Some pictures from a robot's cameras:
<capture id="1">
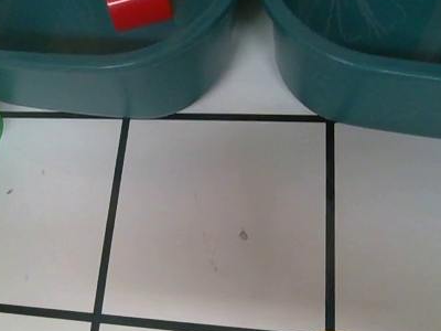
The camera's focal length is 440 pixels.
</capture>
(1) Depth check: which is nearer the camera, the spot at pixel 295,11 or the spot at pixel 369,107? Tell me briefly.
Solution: The spot at pixel 369,107, I think.
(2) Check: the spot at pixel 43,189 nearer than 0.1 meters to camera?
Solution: No
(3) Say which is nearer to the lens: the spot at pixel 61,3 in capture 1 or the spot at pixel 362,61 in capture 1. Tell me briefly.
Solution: The spot at pixel 362,61 in capture 1 is closer.
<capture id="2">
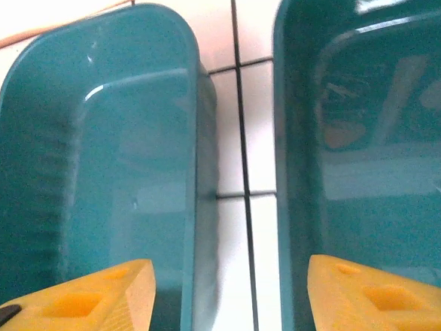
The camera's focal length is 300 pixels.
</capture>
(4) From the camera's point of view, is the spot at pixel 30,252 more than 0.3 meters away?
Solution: No
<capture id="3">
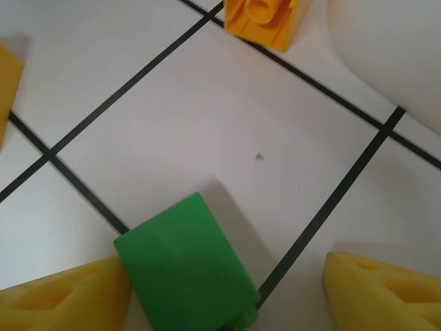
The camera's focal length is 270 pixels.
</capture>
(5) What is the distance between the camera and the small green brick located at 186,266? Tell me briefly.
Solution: It's 0.082 meters away.
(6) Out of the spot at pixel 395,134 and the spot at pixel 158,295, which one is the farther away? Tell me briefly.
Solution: The spot at pixel 395,134 is further.
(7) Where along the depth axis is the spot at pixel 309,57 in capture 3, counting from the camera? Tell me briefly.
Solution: About 0.126 meters from the camera.
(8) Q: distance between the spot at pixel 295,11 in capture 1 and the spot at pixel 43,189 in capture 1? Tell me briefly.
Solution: That's roughly 0.155 meters.
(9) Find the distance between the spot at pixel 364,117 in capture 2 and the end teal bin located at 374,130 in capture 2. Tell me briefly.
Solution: Approximately 0.010 meters.
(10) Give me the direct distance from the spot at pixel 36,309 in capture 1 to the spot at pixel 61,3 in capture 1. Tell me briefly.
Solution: roughly 0.169 meters
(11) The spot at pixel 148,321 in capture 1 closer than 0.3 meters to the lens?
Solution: Yes
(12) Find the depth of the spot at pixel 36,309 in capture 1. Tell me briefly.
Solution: 0.188 meters.
